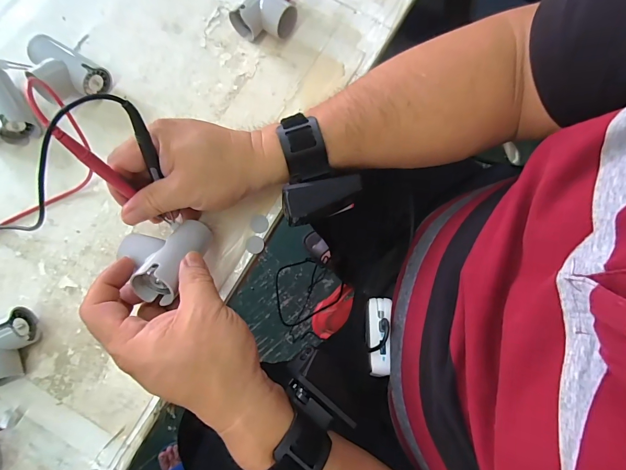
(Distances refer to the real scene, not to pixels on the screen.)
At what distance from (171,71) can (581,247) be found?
0.402m

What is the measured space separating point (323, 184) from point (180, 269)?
0.134 meters

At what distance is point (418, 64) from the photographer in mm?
274

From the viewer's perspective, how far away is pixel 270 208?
0.343 m

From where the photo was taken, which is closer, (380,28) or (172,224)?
(172,224)

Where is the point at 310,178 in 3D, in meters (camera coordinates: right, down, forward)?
(-0.002, -0.048, 0.292)

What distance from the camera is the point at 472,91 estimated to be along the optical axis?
0.861 feet

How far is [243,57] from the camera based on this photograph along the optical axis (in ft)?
1.243

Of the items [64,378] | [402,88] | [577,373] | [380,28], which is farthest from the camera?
[380,28]

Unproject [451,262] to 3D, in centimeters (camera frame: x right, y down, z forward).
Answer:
(11.5, 2.3, 28.5)

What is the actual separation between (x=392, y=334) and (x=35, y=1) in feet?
1.748

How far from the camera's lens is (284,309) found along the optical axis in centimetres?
105.8

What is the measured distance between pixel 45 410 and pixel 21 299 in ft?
0.341

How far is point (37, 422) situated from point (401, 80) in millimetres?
423

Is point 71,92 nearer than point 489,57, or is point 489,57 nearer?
point 489,57

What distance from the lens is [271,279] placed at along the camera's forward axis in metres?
1.077

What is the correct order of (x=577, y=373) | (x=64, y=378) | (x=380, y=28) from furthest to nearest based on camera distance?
(x=380, y=28) > (x=64, y=378) > (x=577, y=373)

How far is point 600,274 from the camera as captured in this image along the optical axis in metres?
0.170

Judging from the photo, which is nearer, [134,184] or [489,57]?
[489,57]

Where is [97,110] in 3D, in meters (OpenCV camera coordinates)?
(-0.227, -0.131, 0.361)

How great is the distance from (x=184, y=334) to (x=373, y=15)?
1.261 ft

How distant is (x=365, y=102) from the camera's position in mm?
276

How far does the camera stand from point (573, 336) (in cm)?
18.4
